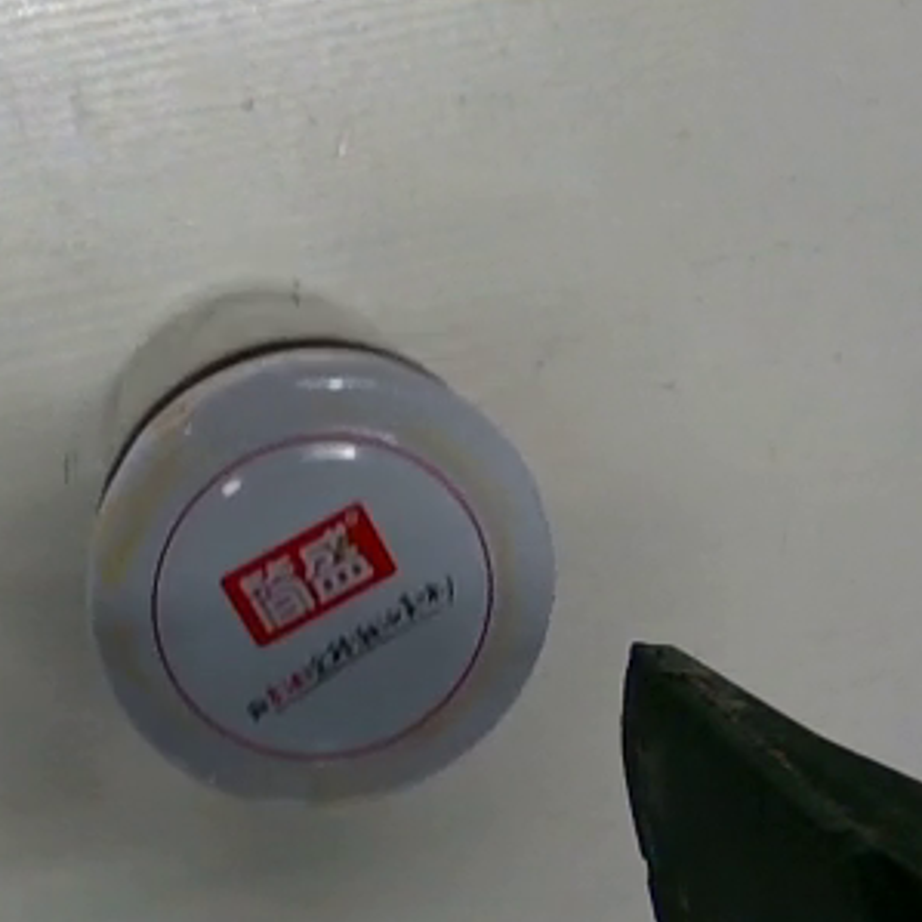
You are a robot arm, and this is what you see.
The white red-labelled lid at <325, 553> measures 60 millimeters across.
